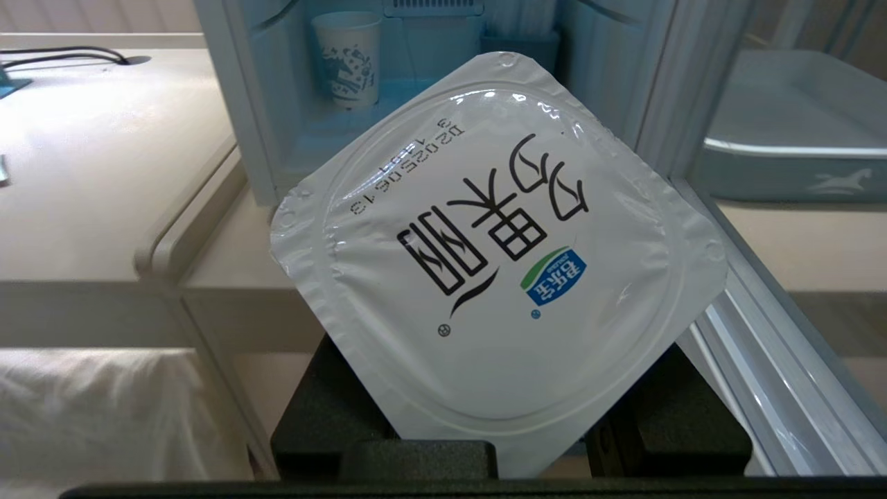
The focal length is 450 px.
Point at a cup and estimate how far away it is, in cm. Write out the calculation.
Pixel: (346, 30)
Endpoints: (323, 59), (378, 59)
Span in pixels = 378 - 323 = 55 px
Real span ≈ 5.9 cm
Distance = focal length * real span / span in pixels = 450 * 5.9 / 55 = 48.3 cm
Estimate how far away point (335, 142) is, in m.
0.449
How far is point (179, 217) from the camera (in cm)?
40.5
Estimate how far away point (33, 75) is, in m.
0.774
